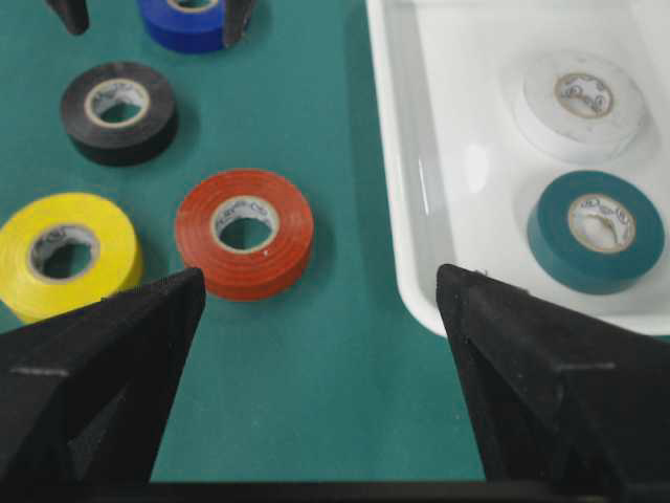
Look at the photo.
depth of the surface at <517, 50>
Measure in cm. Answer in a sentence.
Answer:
From the lens, the surface at <517, 50> is about 45cm away.
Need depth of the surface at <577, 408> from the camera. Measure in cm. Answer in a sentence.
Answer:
From where the picture was taken, the surface at <577, 408> is about 8cm away.
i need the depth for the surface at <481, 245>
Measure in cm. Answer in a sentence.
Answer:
The surface at <481, 245> is at a depth of 38cm.
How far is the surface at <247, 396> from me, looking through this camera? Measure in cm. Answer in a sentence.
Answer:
Relative to the camera, the surface at <247, 396> sits at a depth of 33cm.
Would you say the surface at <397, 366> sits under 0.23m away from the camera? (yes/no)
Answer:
no
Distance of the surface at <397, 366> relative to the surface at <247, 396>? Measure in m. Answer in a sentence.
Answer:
Taking depth into account, the surface at <247, 396> and the surface at <397, 366> are 0.08m apart.
